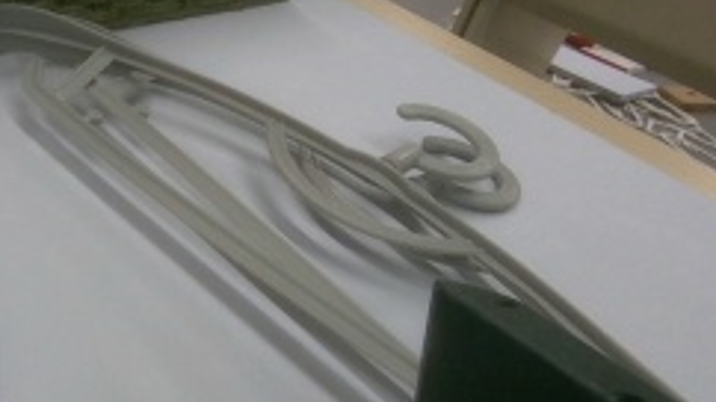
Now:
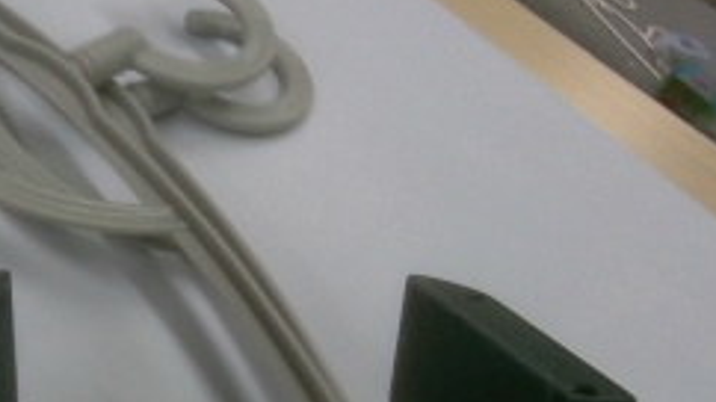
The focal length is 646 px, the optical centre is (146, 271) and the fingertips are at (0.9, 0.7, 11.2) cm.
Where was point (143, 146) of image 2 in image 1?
[437, 208]
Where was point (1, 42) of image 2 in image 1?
[340, 153]
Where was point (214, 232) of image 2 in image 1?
[498, 255]
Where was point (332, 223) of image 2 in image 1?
[555, 263]
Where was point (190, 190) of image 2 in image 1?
[473, 234]
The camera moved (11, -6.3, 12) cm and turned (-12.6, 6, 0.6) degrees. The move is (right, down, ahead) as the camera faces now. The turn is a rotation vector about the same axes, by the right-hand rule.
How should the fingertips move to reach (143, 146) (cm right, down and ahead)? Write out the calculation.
Same point in image 1: (437, 208)
Lens distortion: small
With the camera's turn undone = (437, 208) rotated by (12.6, -6, -0.6) degrees = (369, 62)
Disparity in x = 369 - 143 = 226 px
Pixels from centre = 369 - 146 = 223 px
Depth = (focal length × move right - pixels from centre × move ahead) / disparity = (646 × 11 - 223 × 12) / 226 = (7106 - 2676) / 226 = 4430 / 226 = 19.6 cm
Right of the camera = (x - centre x) × depth / focal length = (143 - 146) × 19.6 / 646 = -0.1 cm
Down from the camera = (y - centre y) × depth / focal length = (146 - 271) × 19.6 / 646 = -3.8 cm
Offset = (right, down, depth) - fingertips = (-0.1, -3.8, 19.6) - (0.9, 0.7, 11.2) = (-1.0, -4.5, 8.4) cm
Would the fingertips close on that exact spot? no
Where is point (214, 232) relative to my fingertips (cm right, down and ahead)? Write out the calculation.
Same point in image 1: (498, 255)
Lens distortion: small
With the camera's turn undone = (498, 255) rotated by (12.6, -6, -0.6) degrees = (423, 111)
Disparity in x = 423 - 214 = 209 px
Pixels from centre = 423 - 146 = 277 px
Depth = (focal length × move right - pixels from centre × move ahead) / disparity = (646 × 11 - 277 × 12) / 209 = (7106 - 3324) / 209 = 3782 / 209 = 18.1 cm
Right of the camera = (x - centre x) × depth / focal length = (214 - 146) × 18.1 / 646 = 1.9 cm
Down from the camera = (y - centre y) × depth / focal length = (232 - 271) × 18.1 / 646 = -1.1 cm
Offset = (right, down, depth) - fingertips = (1.9, -1.1, 18.1) - (0.9, 0.7, 11.2) = (1.0, -1.8, 6.9) cm
Would the fingertips close on that exact spot? no
